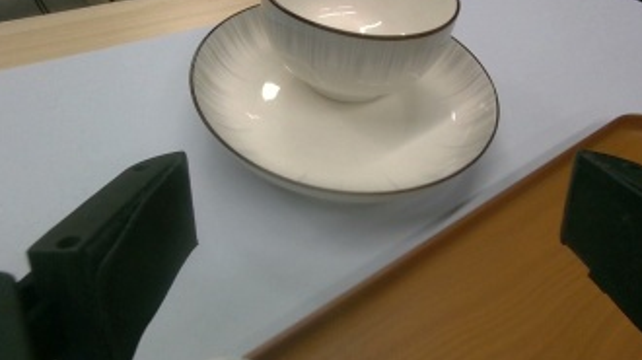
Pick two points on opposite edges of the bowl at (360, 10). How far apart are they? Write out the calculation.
Physical size ≈ 9.7 cm
Edges: (265, 25), (452, 25)
Apparent size = 452 - 265 = 187 px
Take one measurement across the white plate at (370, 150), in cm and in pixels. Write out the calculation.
Physical size ≈ 16.4 cm
Edges: (190, 84), (491, 137)
Apparent size = sqrt((491 - 190)^2 + (137 - 84)^2) = 306 px
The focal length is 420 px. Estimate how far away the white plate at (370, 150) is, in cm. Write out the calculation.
Distance = focal length * physical size / apparent size = 420 * 16.4 / 306 = 22.5 cm
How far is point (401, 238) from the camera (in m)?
0.212
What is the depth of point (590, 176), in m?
0.083
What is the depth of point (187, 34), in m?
0.310
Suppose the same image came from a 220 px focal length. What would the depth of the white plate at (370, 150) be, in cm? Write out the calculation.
Distance = focal length * physical size / apparent size = 220 * 16.4 / 306 = 11.8 cm
